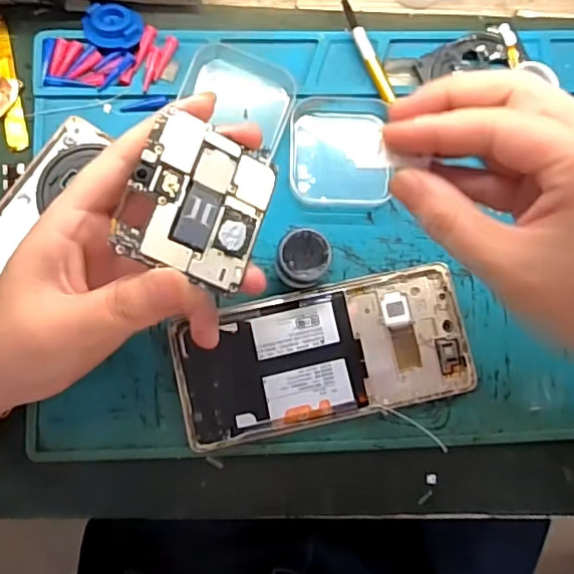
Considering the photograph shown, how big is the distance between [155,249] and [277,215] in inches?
4.67

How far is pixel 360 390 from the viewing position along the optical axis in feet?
1.047

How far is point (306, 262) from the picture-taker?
1.072 ft

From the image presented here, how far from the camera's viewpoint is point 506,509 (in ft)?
1.079

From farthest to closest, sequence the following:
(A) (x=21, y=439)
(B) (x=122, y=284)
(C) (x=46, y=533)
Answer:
(C) (x=46, y=533) → (A) (x=21, y=439) → (B) (x=122, y=284)

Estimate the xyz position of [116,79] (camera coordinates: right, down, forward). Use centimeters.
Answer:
(-10.0, -12.2, 33.4)

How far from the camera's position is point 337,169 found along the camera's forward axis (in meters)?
0.340

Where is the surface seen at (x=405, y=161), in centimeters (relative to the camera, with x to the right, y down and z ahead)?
(5.1, -5.4, 24.3)

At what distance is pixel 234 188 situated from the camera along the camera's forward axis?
24.7 cm

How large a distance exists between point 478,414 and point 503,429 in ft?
0.056

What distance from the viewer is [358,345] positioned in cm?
32.3

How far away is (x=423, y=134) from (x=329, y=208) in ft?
0.381

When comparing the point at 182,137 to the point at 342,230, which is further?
the point at 342,230

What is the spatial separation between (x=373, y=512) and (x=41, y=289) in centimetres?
21.4

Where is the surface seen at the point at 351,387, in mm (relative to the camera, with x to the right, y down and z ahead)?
(36, 56, 318)

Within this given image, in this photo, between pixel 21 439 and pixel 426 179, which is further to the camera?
pixel 21 439

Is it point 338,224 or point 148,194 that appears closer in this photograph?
point 148,194

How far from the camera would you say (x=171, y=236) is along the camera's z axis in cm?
23.2

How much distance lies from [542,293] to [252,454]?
18.2 centimetres

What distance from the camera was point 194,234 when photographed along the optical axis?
235mm

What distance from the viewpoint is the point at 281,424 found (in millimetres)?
316

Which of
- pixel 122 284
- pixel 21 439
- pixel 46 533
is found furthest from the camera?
pixel 46 533

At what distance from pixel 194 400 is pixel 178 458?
36 millimetres
